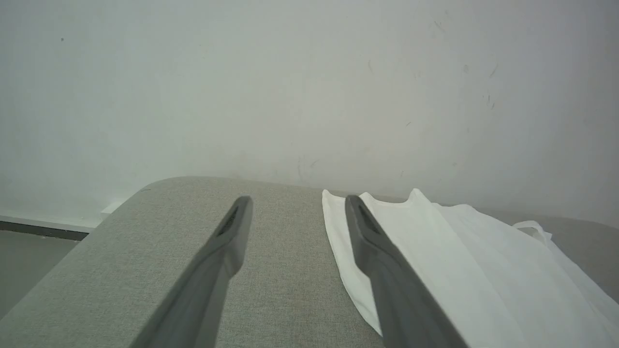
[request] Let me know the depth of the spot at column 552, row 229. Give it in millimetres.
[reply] 385
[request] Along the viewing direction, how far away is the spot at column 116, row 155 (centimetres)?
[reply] 60.2
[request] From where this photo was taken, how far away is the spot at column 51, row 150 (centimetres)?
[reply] 59.5
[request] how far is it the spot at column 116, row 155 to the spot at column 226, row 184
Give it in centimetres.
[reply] 38.2
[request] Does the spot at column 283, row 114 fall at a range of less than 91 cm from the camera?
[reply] yes
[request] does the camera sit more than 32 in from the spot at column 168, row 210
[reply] no
